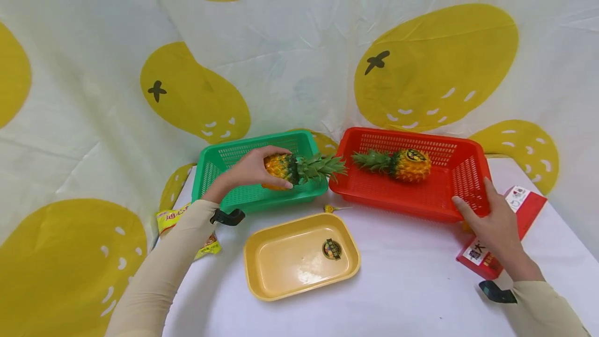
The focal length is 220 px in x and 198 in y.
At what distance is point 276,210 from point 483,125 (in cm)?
62.4

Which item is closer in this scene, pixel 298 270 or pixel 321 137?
pixel 298 270

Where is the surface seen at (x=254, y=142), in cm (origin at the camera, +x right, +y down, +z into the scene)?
(-12.6, -8.9, 69.8)

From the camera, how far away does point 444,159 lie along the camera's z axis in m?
0.63

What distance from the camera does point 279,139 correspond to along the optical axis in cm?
68.9

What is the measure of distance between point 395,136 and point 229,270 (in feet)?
1.99

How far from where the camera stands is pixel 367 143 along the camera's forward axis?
678 millimetres

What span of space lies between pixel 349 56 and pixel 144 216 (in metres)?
0.67

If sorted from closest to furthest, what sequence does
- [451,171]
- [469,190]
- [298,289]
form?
[298,289] → [469,190] → [451,171]

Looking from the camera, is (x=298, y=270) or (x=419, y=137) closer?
(x=298, y=270)

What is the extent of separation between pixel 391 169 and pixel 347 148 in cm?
15.5

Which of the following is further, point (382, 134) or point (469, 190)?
point (382, 134)

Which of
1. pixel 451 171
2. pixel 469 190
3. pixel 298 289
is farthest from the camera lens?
pixel 451 171

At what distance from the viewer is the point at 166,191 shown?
681 millimetres

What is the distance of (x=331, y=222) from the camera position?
566mm

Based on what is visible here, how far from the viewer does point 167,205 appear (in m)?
0.68

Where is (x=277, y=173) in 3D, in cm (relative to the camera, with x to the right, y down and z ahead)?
(-3.8, 1.5, 47.7)

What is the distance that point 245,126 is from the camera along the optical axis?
652 millimetres

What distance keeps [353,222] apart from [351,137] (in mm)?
278

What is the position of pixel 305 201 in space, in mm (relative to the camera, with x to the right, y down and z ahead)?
(30, 106, 623)

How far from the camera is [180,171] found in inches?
29.18

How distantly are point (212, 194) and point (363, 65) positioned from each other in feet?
1.48

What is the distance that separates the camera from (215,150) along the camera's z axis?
69.5cm
